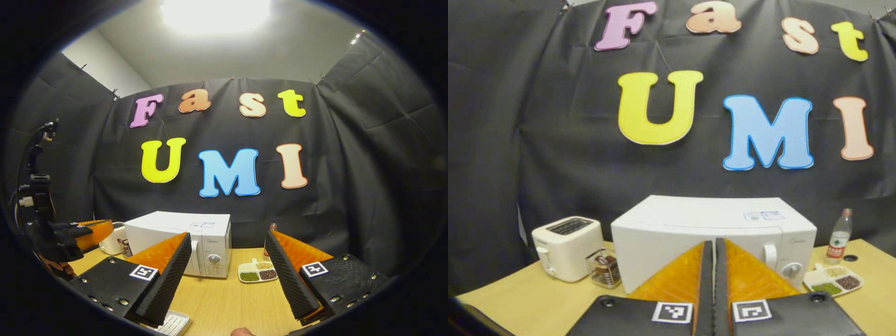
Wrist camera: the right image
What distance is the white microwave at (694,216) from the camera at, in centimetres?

50.8 cm

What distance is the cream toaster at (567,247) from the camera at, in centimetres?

52.9 cm

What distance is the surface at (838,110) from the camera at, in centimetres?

71.3 cm

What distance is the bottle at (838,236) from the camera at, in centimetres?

52.2 cm

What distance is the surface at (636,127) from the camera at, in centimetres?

83.3 cm

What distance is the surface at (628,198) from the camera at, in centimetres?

85.0 cm

